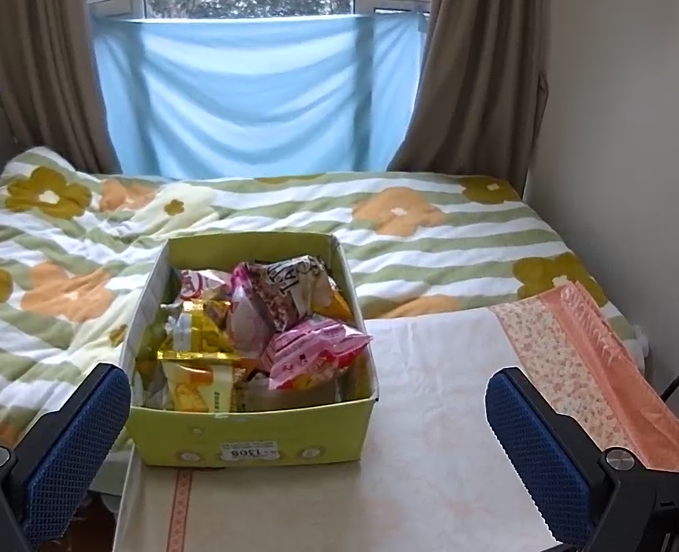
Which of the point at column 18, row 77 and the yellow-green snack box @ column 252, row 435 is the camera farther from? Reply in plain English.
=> The point at column 18, row 77, by depth.
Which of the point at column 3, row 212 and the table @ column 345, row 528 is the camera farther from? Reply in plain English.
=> The point at column 3, row 212, by depth.
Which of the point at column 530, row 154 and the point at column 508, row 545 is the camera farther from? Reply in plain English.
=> The point at column 530, row 154, by depth.
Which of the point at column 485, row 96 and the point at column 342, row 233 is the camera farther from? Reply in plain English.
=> The point at column 485, row 96, by depth.
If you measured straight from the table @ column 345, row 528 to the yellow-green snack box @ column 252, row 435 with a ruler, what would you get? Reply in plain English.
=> Around 15.1 centimeters, point to point.
